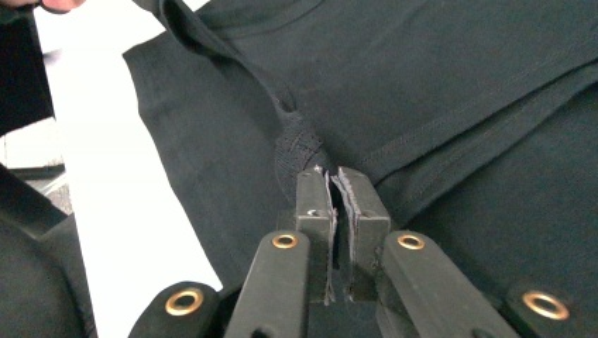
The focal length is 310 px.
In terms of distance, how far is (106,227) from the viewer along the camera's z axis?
20.0 centimetres

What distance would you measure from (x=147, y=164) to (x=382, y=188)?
6.45 inches

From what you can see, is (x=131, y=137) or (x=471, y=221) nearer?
(x=471, y=221)

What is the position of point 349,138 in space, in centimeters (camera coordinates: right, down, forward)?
(3.3, -2.0, 20.0)

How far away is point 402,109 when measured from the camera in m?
0.203

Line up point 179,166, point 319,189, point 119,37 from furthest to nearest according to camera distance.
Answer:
point 119,37 → point 179,166 → point 319,189

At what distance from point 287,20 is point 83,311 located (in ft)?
1.000

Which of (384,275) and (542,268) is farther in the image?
(542,268)

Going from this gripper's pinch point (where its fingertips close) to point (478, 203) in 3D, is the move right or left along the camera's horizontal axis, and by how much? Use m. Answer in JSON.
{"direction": "right", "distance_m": 0.085}

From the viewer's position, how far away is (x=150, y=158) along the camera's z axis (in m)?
0.222

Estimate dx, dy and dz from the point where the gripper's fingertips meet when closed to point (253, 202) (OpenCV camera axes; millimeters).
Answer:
(-35, 13, 68)

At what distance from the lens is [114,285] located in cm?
17.7

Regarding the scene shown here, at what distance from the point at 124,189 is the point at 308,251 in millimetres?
190

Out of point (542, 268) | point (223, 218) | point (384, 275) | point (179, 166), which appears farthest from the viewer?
point (179, 166)

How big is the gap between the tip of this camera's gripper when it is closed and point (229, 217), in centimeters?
8.5

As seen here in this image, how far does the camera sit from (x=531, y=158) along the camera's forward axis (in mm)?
165

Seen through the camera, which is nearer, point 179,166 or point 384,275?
point 384,275

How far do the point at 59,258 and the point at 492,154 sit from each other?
371 mm

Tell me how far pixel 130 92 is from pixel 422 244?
279 mm

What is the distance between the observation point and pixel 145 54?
29.1cm

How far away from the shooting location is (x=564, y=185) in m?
0.151

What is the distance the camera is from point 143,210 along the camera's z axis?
0.199 m

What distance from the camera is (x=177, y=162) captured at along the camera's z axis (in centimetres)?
21.1

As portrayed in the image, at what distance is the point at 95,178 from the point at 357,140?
0.634 feet

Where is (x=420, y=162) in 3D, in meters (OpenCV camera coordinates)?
(0.071, -0.004, 0.177)

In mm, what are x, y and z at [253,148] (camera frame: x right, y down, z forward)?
(-30, -13, 200)

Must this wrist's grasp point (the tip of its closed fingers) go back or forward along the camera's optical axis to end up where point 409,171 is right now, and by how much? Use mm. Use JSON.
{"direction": "forward", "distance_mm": 63}
